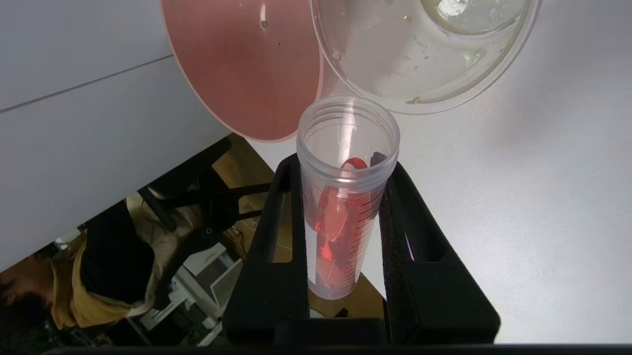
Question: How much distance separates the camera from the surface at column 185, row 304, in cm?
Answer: The camera is 257.3 cm from the surface at column 185, row 304.

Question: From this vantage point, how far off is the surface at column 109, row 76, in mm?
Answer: That's 360 mm.

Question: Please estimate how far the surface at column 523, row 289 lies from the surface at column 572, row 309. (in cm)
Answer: Straight line: 3.4 cm.

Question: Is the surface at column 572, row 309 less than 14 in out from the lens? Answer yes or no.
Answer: yes

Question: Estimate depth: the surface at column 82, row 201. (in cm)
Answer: The camera is 53.8 cm from the surface at column 82, row 201.

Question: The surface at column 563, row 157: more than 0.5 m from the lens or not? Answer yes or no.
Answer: no

